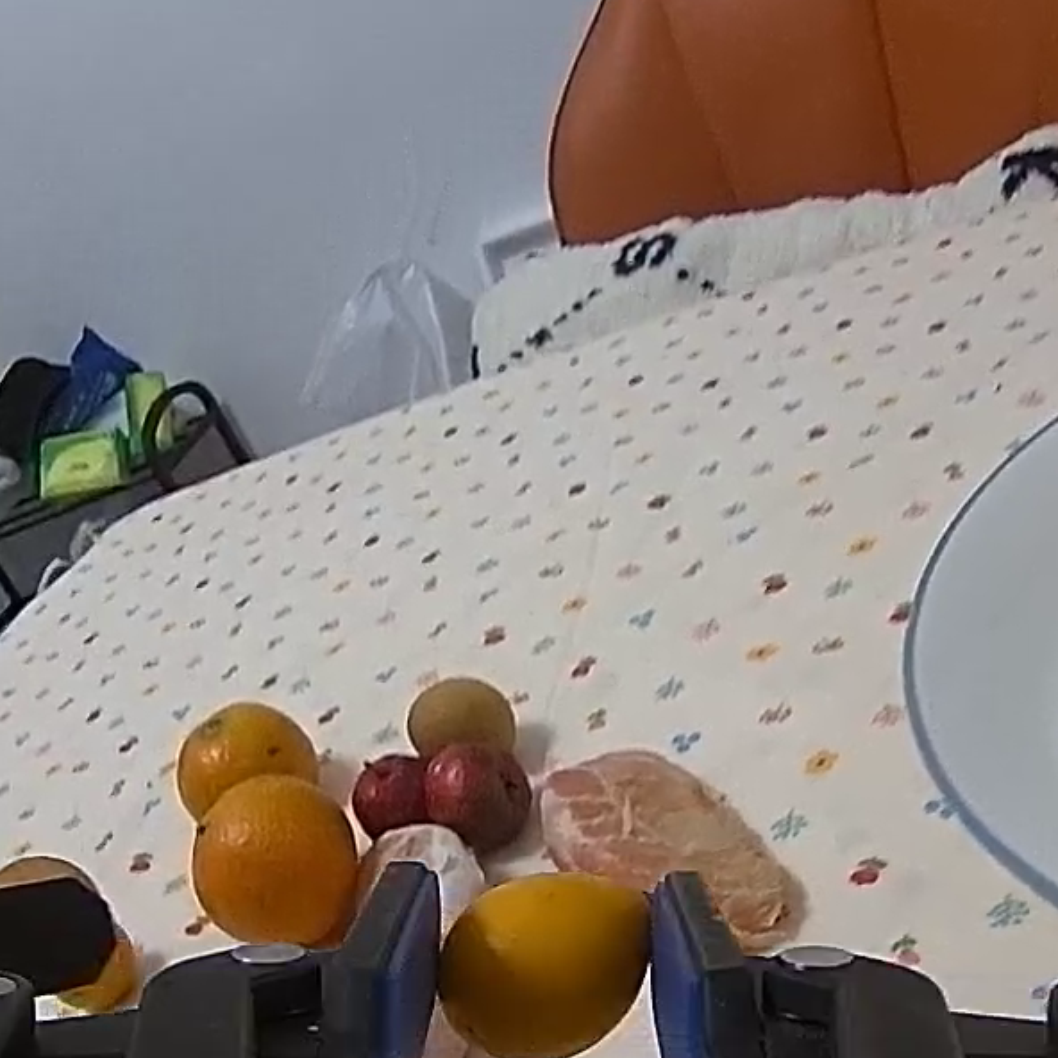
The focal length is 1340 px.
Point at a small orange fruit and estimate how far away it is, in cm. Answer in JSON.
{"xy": [270, 869], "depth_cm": 28.8}
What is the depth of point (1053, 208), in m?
0.506
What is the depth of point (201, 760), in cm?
34.4
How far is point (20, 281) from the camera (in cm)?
201.0
